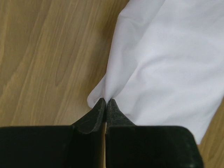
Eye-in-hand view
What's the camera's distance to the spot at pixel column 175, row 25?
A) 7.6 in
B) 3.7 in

A

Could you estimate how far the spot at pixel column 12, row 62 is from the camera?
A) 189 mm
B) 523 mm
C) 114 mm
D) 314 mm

A

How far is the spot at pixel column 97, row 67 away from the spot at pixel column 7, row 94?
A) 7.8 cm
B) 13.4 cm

B

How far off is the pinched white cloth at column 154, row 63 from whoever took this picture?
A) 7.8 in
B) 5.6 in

A

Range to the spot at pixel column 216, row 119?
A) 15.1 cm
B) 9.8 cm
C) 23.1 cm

C

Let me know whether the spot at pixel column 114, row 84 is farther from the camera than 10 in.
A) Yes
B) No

B

